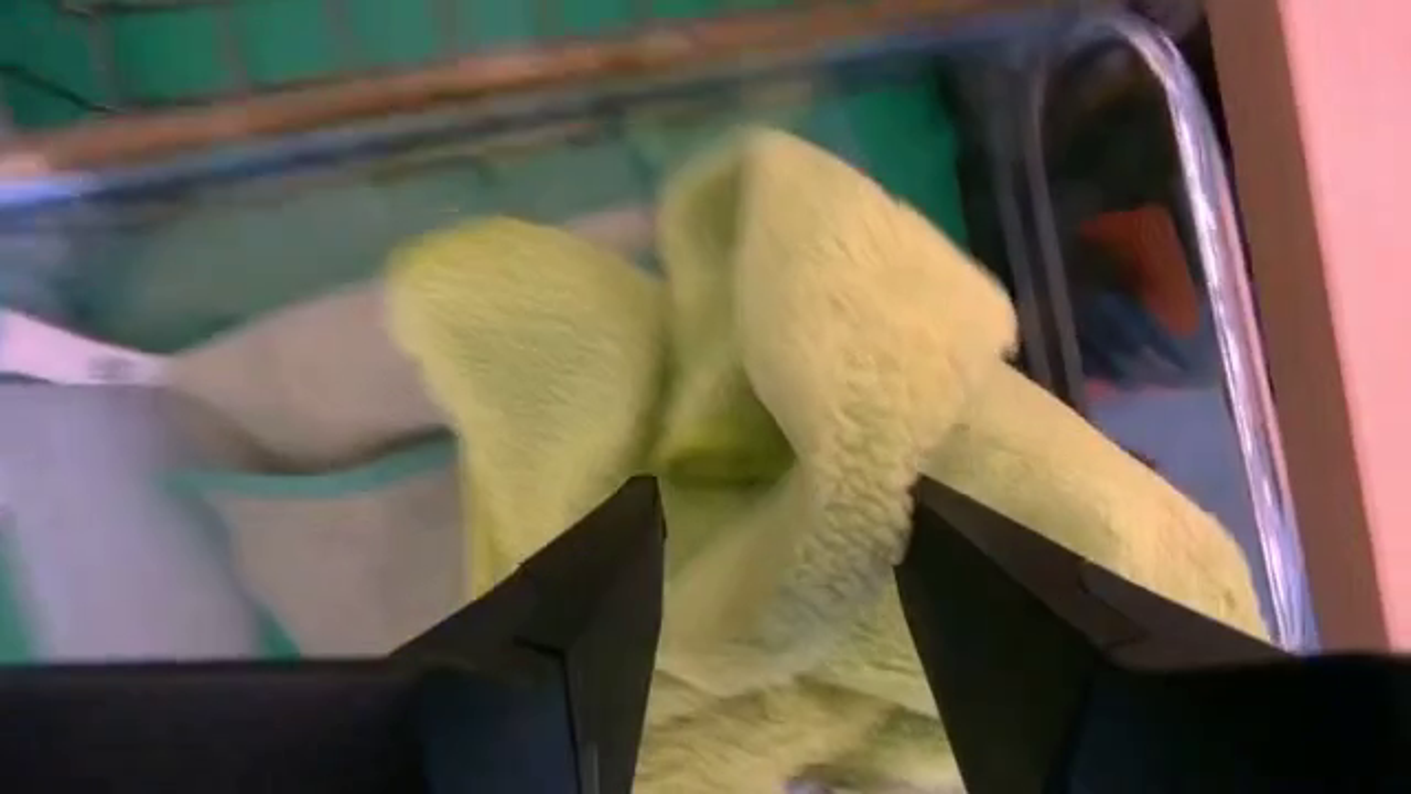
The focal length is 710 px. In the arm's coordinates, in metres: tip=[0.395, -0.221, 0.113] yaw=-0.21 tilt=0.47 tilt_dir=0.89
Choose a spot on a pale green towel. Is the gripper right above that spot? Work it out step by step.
Pale green towel: pixel (816, 442)
Where the gripper would land: (775, 519)
Gap right in the image ≈ 0.001 m
Gap up in the image ≈ 0.011 m
Image right, in the arm's axes = (cos(yaw), sin(yaw)) = (cos(-0.21), sin(-0.21)) = (0.978, -0.208)
Image up, in the arm's axes = (-sin(yaw), cos(yaw)) = (0.208, 0.978)
Move = gap right · image right + gap up · image up = 0.001 · (0.978, -0.208) + 0.011 · (0.208, 0.978) = (0.003, 0.011) m
New position = tip + move = (0.395, -0.221) + (0.003, 0.011) = (0.398, -0.210) m
Length of the move = √(0.003² + 0.011²) = 0.011 m
Lined up (within 0.02 m)? 0.011 < 0.02, so yes
